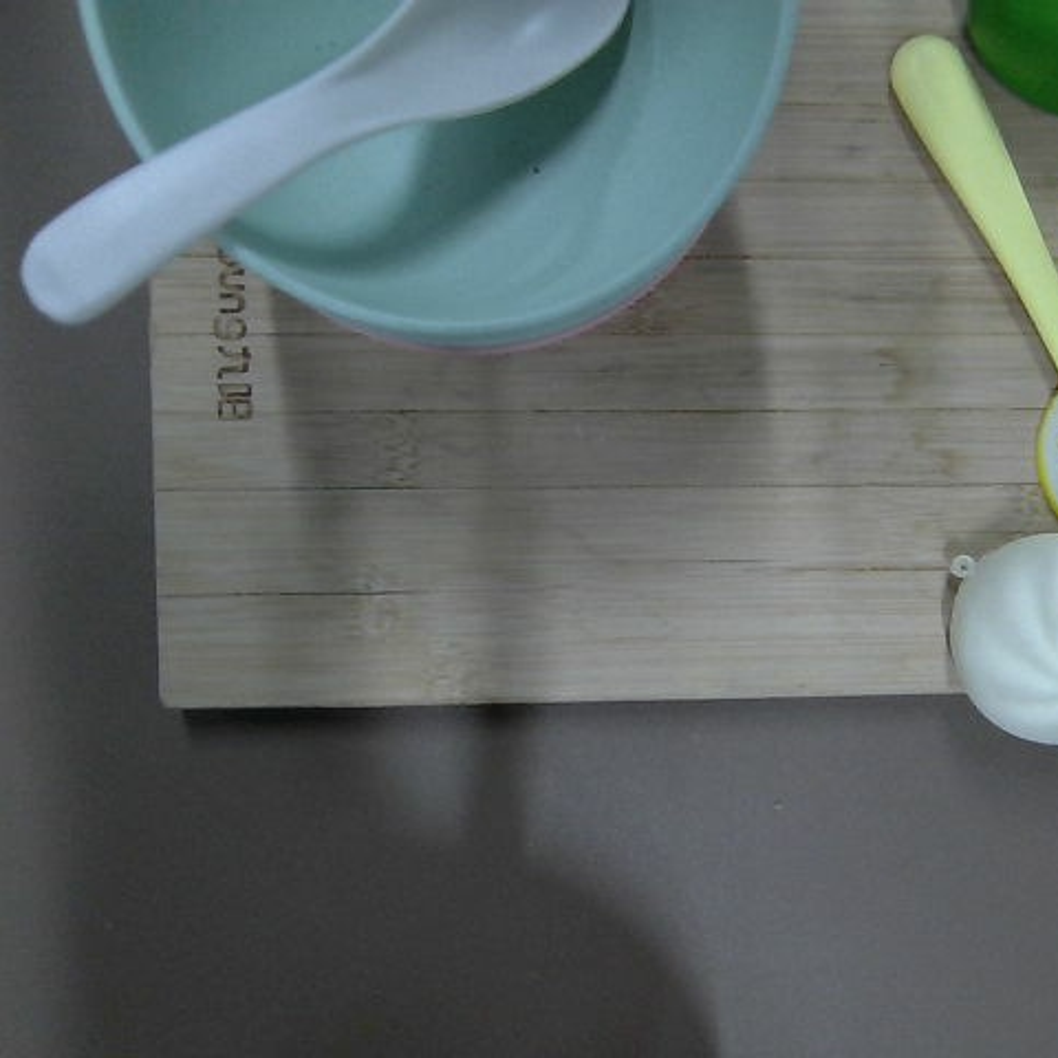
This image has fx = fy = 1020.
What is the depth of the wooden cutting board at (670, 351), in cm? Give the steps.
Physical size ≈ 26.1 cm
Opposite edges: (152, 364), (1038, 343)
Apparent size = √((1038 - 152)² + (364 - 343)²) = 886 px
Depth = focal length · physical size / apparent size = 1020 · 26.1 / 886 = 30.0 cm
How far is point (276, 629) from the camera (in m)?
0.30
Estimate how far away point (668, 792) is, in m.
0.32
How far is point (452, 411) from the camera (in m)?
0.30
